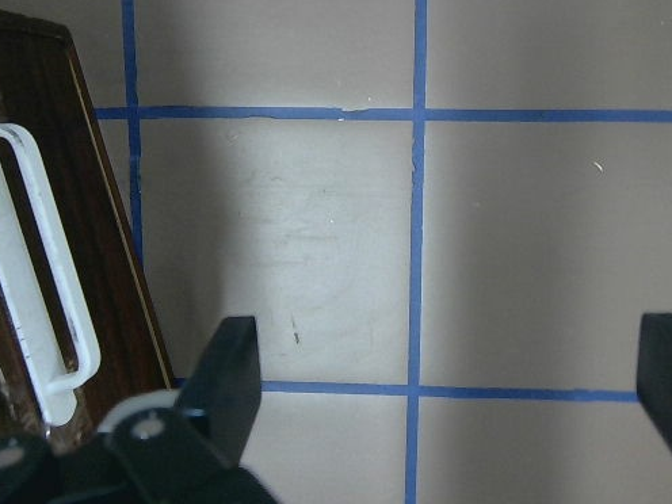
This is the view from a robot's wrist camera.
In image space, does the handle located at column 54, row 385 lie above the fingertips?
No

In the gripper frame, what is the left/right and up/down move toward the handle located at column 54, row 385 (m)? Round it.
Left: 0.22 meters and down: 0.13 meters

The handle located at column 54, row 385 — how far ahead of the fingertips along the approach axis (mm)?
Around 184 millimeters

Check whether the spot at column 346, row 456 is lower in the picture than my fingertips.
Yes

